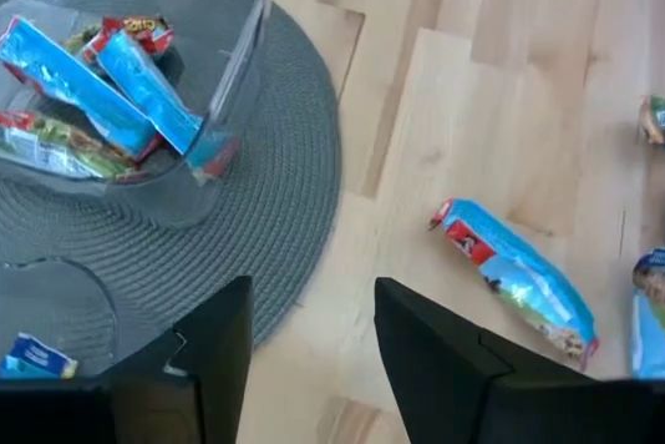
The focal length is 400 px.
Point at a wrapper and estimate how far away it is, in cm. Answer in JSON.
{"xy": [527, 282], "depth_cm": 23.9}
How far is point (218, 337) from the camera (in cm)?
7.0
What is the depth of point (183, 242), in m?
0.268
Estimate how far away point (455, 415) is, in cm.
6.7
